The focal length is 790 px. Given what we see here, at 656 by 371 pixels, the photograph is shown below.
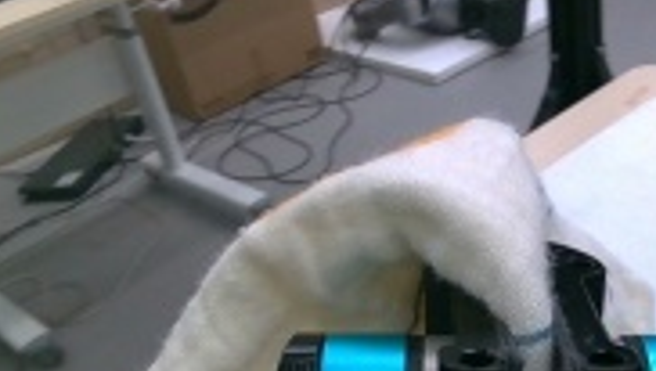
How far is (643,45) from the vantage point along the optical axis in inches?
94.59

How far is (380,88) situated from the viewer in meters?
2.498

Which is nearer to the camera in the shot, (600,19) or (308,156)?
(600,19)

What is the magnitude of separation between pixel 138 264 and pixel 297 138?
0.634 metres

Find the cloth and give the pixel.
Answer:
(355, 271)

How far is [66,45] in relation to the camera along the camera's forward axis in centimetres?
192.1

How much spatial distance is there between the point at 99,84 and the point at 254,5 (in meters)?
0.722

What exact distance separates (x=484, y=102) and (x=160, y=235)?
975 millimetres

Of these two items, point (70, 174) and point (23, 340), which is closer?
point (23, 340)

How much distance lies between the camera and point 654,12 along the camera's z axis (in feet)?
8.556

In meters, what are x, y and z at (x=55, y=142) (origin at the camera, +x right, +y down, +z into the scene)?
(-0.827, -0.124, 2.575)

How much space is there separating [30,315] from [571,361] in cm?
184.2

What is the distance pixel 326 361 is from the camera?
85mm

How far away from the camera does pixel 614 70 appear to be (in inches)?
90.08

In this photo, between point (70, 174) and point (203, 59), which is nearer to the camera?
point (70, 174)

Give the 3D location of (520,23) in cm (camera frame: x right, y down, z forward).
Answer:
(61.7, -51.2, 249.1)

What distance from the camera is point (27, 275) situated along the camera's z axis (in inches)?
76.29

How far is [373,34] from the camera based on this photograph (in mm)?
2793
